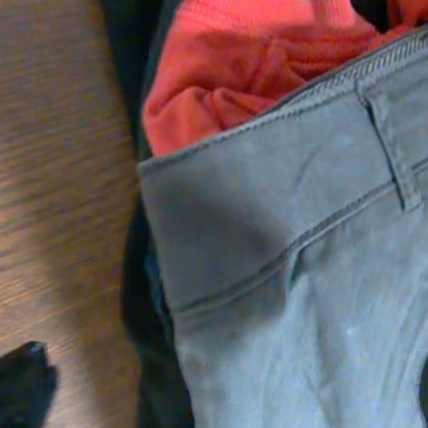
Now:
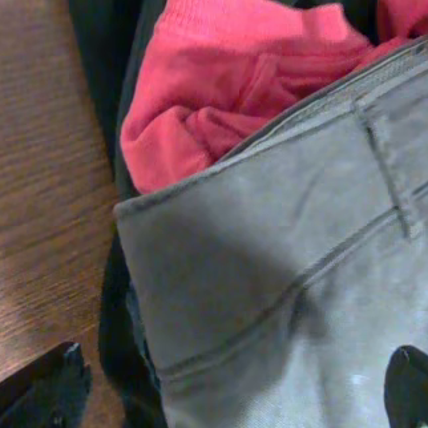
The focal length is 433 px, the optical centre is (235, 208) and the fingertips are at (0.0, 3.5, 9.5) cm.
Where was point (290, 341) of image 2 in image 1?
[289, 291]
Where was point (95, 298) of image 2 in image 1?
[117, 262]
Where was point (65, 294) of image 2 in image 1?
[91, 257]
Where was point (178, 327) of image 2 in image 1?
[189, 272]
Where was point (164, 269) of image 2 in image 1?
[178, 218]
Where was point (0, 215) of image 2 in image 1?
[34, 184]
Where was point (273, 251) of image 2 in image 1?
[274, 211]
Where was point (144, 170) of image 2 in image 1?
[163, 143]
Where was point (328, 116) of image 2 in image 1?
[330, 94]
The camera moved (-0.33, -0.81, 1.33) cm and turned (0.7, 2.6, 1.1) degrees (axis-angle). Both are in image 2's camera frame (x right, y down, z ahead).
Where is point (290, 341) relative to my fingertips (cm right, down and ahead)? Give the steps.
Match in image 1: (289, 291)
Lens distortion: small
With the camera's turn undone = (289, 291) rotated by (-0.7, -2.6, -1.1) degrees = (271, 295)
Parallax in y = 295 - 341 = -46 px
Pixels from centre = 295 - 208 = 87 px
Depth = (focal length × move down - pixels from centre × move ahead) / parallax = (433 × (-0.81) - 87 × 1.33) / (-46) = (-350.73 - 115.71) / (-46) = -466.44 / (-46) = 10.1 cm
Right of the camera = (x - centre x) × depth / focal length = (290 - 235) × 10.1 / 433 = 1.3 cm
Down from the camera = (y - centre y) × depth / focal length = (341 - 208) × 10.1 / 433 = 3.1 cm
Offset = (right, down, depth) - fingertips = (1.3, 3.1, 10.1) - (0.0, 3.5, 9.5) = (1.3, -0.4, 0.6) cm
Between the fingers? maybe
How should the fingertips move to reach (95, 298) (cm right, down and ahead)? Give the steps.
Match in image 1: (117, 262)
Lens distortion: small
With the camera's turn undone = (117, 262) rotated by (-0.7, -2.6, -1.1) degrees = (97, 271)
Parallax in y = 271 - 298 = -27 px
Pixels from centre = 271 - 208 = 63 px
Depth = (focal length × move down - pixels from centre × move ahead) / parallax = (433 × (-0.81) - 63 × 1.33) / (-27) = (-350.73 - 83.79) / (-27) = -434.52 / (-27) = 16.1 cm
Right of the camera = (x - centre x) × depth / focal length = (95 - 235) × 16.1 / 433 = -5.2 cm
Down from the camera = (y - centre y) × depth / focal length = (298 - 208) × 16.1 / 433 = 3.3 cm
Offset = (right, down, depth) - fingertips = (-5.2, 3.3, 16.1) - (0.0, 3.5, 9.5) = (-5.2, -0.2, 6.6) cm
Between the fingers? no
